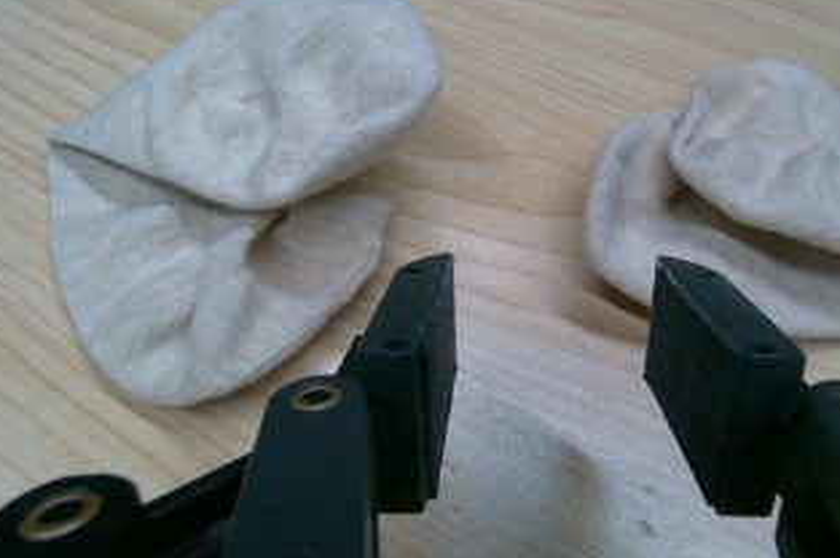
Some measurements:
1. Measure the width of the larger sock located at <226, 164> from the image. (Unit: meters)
0.099 m
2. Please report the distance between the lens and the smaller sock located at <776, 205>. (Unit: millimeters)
140 mm
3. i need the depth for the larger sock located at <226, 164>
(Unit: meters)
0.130 m
